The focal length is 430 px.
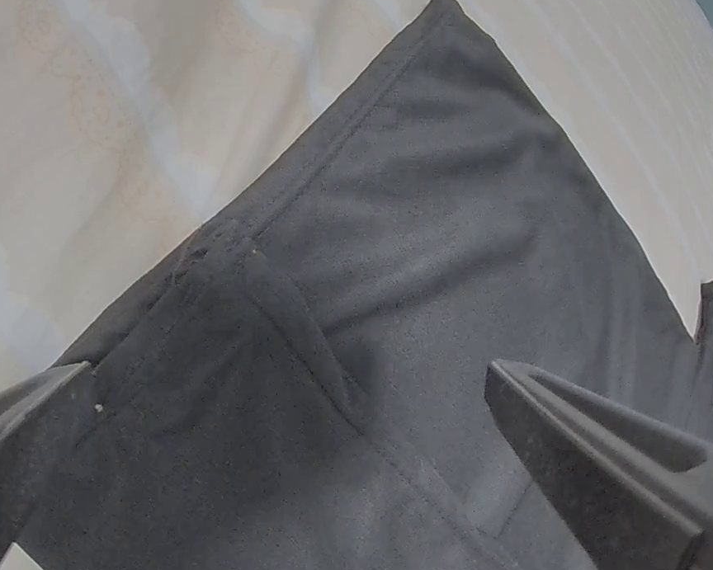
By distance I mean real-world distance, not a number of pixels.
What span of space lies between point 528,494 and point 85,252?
0.761 ft

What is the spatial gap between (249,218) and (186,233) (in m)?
0.023

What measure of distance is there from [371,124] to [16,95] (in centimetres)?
14.5

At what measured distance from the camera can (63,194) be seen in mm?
114

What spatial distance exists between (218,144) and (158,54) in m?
0.040

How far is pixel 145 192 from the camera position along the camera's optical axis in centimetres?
13.1

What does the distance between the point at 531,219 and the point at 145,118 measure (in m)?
0.204

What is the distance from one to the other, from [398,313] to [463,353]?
0.041 meters

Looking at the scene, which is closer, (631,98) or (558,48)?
(558,48)

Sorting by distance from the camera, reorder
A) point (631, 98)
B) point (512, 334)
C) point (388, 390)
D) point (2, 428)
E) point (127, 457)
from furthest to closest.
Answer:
point (631, 98) → point (512, 334) → point (388, 390) → point (127, 457) → point (2, 428)

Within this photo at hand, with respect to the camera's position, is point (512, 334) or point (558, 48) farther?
point (558, 48)

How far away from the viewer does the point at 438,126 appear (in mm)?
204

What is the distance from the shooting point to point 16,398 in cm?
7.1

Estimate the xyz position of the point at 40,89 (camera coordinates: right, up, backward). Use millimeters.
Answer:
(-102, 58, -104)

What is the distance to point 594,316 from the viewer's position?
0.264m

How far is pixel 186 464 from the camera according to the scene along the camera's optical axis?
12.5cm

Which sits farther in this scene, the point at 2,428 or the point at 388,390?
the point at 388,390

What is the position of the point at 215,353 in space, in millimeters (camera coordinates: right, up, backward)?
(-43, -23, -133)

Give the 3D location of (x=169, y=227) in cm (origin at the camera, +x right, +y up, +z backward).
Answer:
(-6.3, 1.8, -13.6)

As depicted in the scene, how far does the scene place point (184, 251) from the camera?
133mm

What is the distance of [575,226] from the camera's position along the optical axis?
0.853 ft

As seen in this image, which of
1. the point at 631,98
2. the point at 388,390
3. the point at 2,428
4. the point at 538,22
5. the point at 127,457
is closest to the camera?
the point at 2,428

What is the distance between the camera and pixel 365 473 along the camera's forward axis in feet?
0.531
